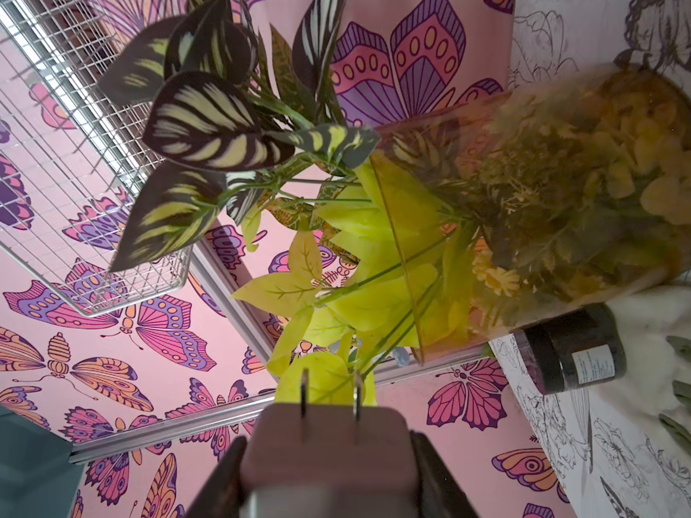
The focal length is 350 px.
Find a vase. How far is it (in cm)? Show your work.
Pixel: (550, 189)
Edges: (517, 88), (581, 306)
Size in pixels = √((581 - 517)² + (306 - 88)²) = 227 px
Physical size ≈ 13.2 cm
Distance = focal length · physical size / size in pixels = 350 · 13.2 / 227 = 20.4 cm
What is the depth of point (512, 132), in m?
0.201
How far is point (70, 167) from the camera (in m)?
0.395
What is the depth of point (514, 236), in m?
0.189
